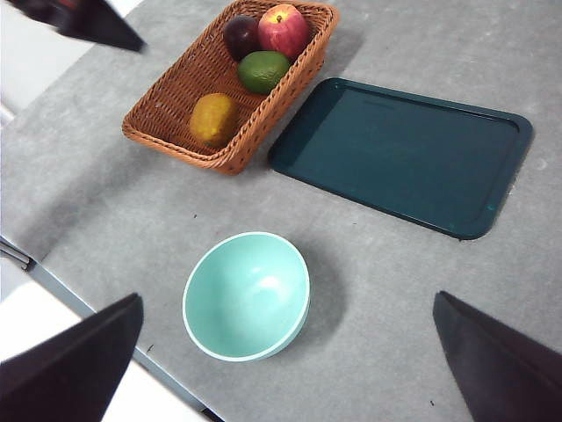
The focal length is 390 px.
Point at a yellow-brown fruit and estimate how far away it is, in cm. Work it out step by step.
Location: (214, 119)
Opposite edges: (205, 145), (224, 94)
Span in pixels = sqrt((224 - 205)^2 + (145 - 94)^2) = 54 px
Actual span: about 7.2 cm
Depth = focal length * actual span / span in pixels = 390 * 7.2 / 54 = 52.0 cm
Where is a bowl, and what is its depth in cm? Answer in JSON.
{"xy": [246, 295], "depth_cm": 41.1}
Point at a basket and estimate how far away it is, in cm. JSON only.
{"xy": [168, 98], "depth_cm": 56.2}
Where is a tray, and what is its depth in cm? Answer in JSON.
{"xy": [400, 154], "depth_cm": 45.0}
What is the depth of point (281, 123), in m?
0.535
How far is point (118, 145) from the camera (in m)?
0.606
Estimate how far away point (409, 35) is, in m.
0.556
